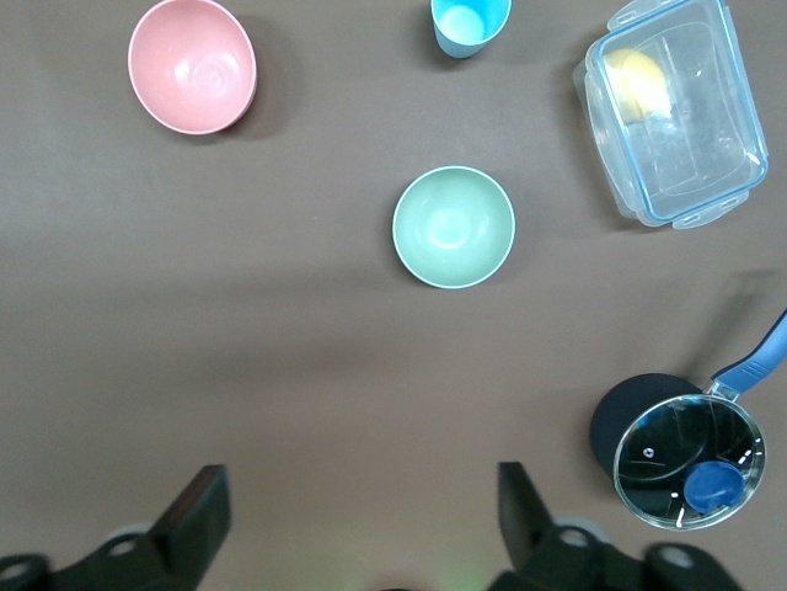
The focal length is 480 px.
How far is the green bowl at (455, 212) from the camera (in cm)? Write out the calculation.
Physical size ≈ 13.6 cm
Edge pixels: (410, 270), (497, 183)
Size in the image = √((497 - 410)² + (270 - 183)²) = 123 px
Depth = focal length · physical size / size in the image = 480 · 13.6 / 123 = 53.1 cm
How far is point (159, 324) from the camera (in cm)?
60.7
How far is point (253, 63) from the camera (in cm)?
50.4
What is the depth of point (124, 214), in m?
0.579
